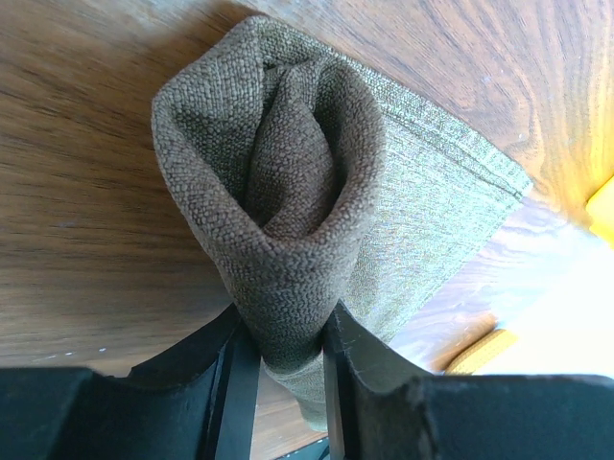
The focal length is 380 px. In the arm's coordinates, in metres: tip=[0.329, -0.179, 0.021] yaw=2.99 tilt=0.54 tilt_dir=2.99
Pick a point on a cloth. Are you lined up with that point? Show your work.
Cloth: at (322, 182)
Spot straight below the gripper: (280, 276)
Offset right in the image ≈ 0.004 m
Offset up in the image ≈ 0.065 m
Image right, in the arm's axes = (cos(yaw), sin(yaw)) = (cos(2.99), sin(2.99)) = (-0.989, 0.151)
Image up, in the arm's axes = (-sin(yaw), cos(yaw)) = (-0.151, -0.989)
Move = offset right × image right + offset up × image up = 0.004 × (-0.989, 0.151) + 0.065 × (-0.151, -0.989) = (-0.014, -0.064) m
New position = tip + move = (0.329, -0.179) + (-0.014, -0.064) = (0.315, -0.243) m
Length of the move = √((-0.014)² + (-0.064)²) = 0.066 m
Lined up (within 0.02 m)? 0.066 ≥ 0.02, so no
